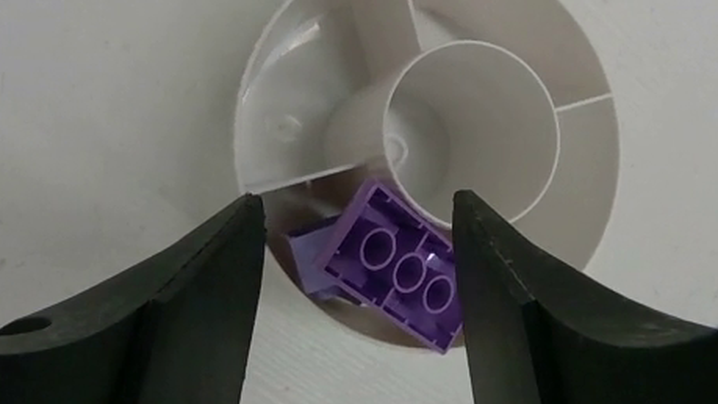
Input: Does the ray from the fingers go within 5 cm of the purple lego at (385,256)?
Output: nope
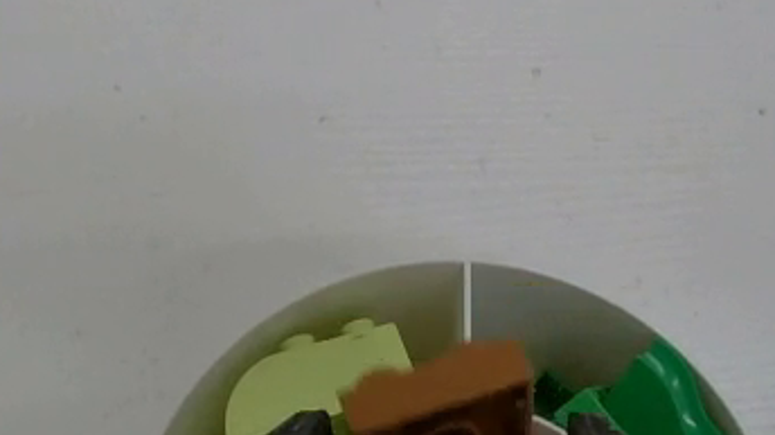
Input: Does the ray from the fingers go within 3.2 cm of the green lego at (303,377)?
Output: nope
